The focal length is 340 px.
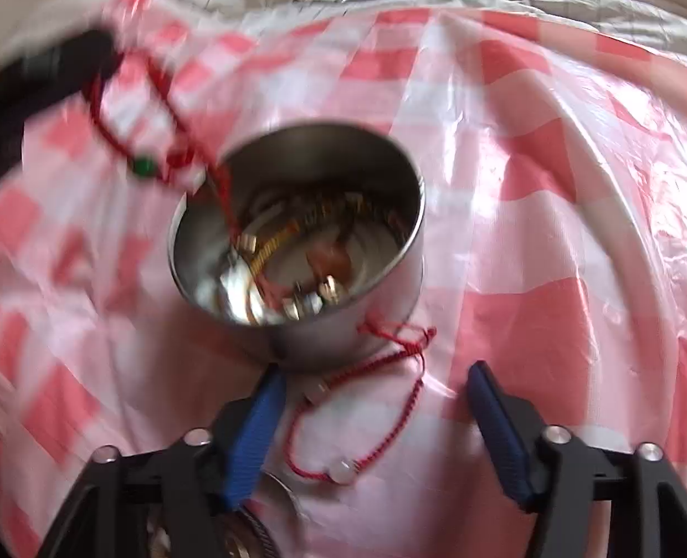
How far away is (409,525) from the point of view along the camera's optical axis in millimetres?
94

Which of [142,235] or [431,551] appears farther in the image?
[142,235]

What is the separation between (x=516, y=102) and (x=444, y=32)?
0.447ft

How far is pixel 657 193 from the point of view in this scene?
127 mm

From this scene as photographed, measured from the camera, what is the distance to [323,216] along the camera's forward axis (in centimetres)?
16.4

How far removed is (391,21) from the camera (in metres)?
0.28

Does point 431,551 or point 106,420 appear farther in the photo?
point 106,420

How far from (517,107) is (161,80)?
0.644 ft

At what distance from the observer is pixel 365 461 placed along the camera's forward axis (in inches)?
4.36

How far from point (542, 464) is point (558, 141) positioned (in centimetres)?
16.3

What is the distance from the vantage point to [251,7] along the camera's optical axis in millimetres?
484

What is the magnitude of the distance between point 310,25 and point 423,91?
0.739 ft

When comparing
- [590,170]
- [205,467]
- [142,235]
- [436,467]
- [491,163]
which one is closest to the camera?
[205,467]

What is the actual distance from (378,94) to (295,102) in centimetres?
6.0

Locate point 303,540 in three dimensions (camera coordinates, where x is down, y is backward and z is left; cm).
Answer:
(9.6, -9.9, 1.7)

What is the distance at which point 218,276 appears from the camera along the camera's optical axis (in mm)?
154

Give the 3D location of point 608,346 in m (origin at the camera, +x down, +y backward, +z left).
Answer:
(0.023, -0.090, -0.091)

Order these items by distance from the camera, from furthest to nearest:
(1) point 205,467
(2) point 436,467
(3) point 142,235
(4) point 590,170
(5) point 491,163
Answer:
(3) point 142,235 → (5) point 491,163 → (4) point 590,170 → (2) point 436,467 → (1) point 205,467

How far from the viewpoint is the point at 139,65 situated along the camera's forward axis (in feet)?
0.99

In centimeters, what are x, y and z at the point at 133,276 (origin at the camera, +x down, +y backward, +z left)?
(-0.2, -18.9, 13.5)

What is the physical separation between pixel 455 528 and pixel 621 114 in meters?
0.28

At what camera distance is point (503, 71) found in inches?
7.48

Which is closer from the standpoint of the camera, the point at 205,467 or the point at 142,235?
the point at 205,467
